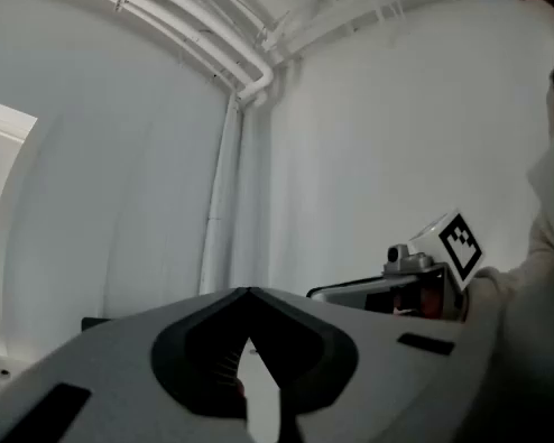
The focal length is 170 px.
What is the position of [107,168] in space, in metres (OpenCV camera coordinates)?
(-0.827, -0.255, 0.557)

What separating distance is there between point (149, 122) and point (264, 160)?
1049 millimetres

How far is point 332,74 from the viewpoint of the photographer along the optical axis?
136.2 centimetres

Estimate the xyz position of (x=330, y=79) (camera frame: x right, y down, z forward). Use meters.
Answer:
(0.586, -1.393, 1.365)

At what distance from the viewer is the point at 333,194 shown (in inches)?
45.90

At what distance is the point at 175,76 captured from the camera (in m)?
0.89

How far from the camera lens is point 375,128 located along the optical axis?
3.518 feet

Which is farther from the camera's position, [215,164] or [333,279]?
[215,164]

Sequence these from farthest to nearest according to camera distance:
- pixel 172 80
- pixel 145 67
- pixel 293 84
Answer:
1. pixel 293 84
2. pixel 172 80
3. pixel 145 67

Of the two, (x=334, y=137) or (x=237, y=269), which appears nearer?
(x=237, y=269)

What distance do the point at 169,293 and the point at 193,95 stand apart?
4.744 feet

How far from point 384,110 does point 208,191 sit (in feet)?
4.71

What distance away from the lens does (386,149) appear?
39.79 inches

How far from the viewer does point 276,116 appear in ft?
5.46

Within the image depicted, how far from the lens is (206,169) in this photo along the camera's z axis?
1098mm

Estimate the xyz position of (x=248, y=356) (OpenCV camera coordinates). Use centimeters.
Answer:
(-14.4, 83.1, 88.6)

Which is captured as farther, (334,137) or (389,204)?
(334,137)

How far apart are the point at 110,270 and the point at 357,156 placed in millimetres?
1607

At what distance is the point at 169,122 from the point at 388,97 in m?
1.63

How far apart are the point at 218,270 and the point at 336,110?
61.66 inches

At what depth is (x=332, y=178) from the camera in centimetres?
119.3

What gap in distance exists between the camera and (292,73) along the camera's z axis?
169.7 cm

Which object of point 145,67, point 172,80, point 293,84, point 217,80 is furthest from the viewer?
point 293,84
